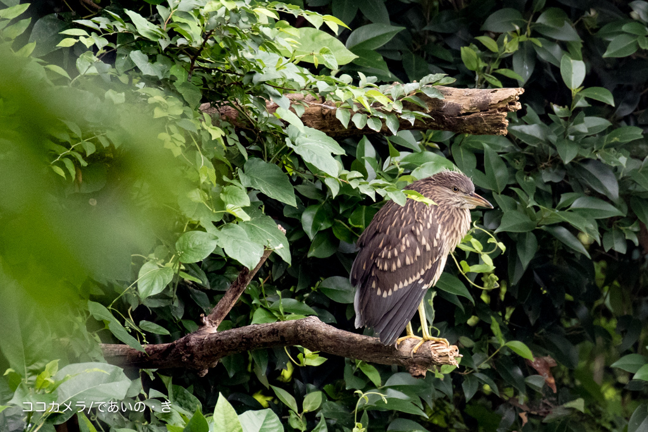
Which thing is bigger actually, the dark green leaf located at 371,36 or the thick dead branch located at 280,338? Answer in a sentence.
I'd go with the thick dead branch.
Which of these two is further from the camera: the green leaf located at 90,383, the dark green leaf located at 371,36? Answer in a sentence.
The dark green leaf, it's more distant.
